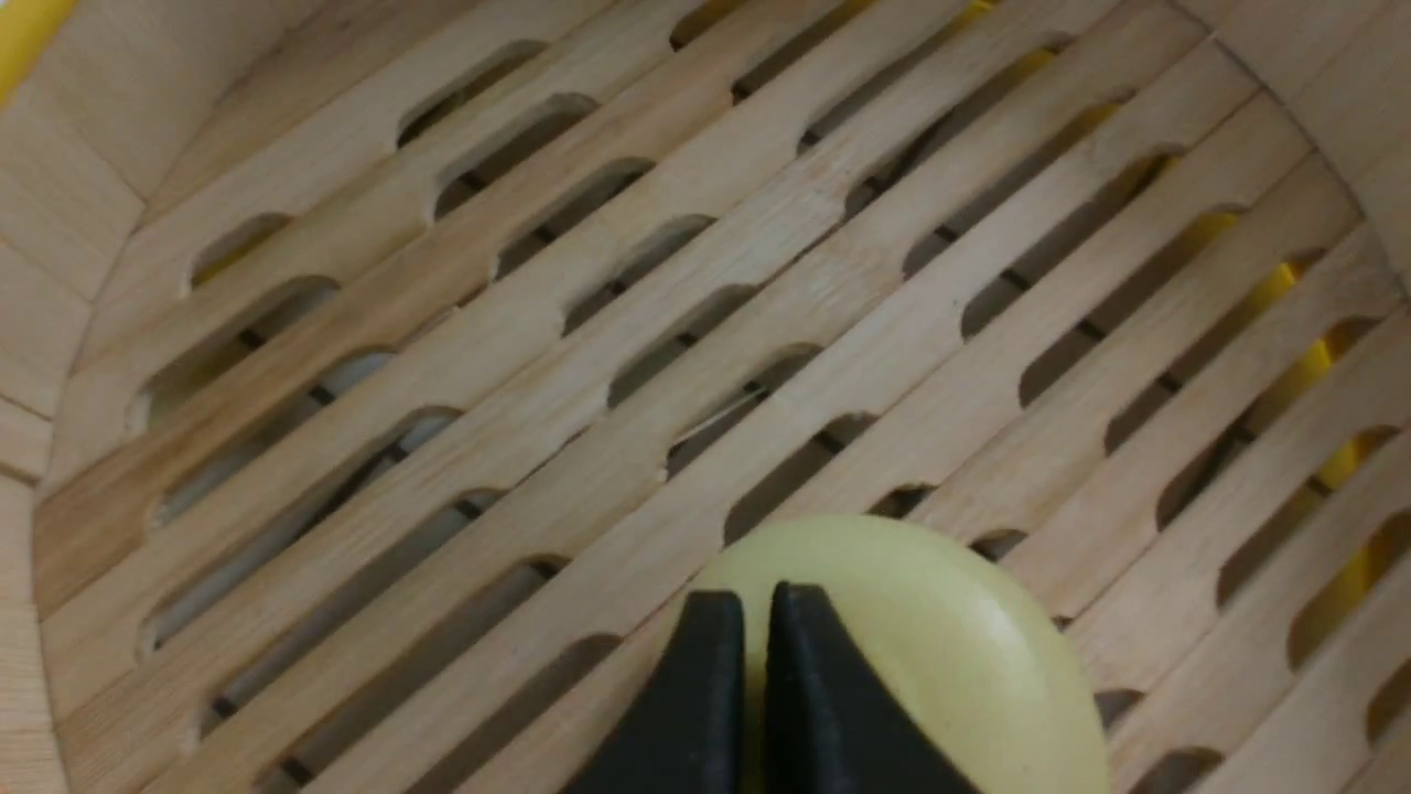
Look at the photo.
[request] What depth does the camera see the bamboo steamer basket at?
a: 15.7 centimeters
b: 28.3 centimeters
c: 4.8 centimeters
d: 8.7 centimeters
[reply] a: 15.7 centimeters
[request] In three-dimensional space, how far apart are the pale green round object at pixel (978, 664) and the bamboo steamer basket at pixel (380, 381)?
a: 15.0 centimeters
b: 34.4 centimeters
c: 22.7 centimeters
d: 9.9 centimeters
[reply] d: 9.9 centimeters
